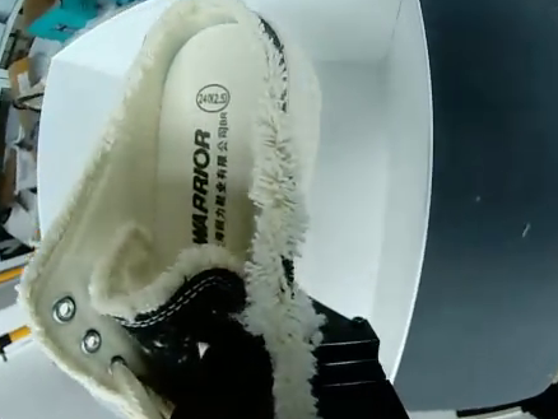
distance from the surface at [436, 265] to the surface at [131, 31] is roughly 330 mm
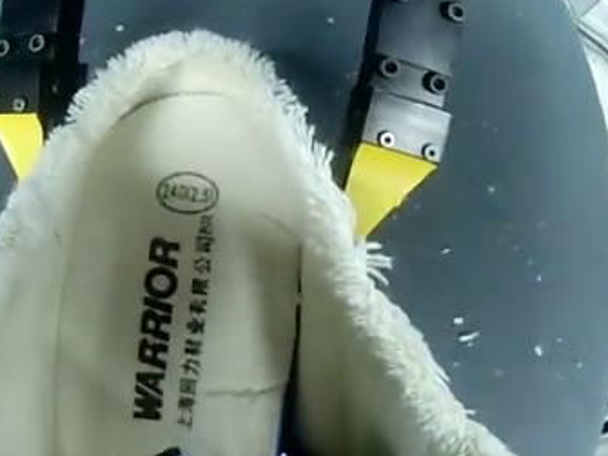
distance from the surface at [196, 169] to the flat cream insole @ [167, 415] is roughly 70 mm
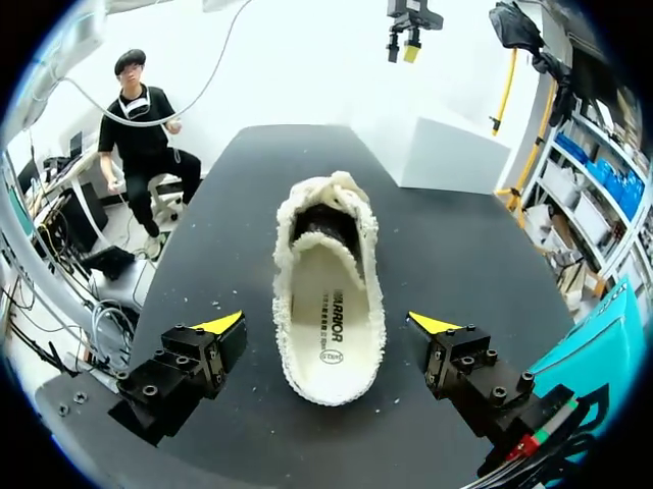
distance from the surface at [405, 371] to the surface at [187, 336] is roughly 177 mm
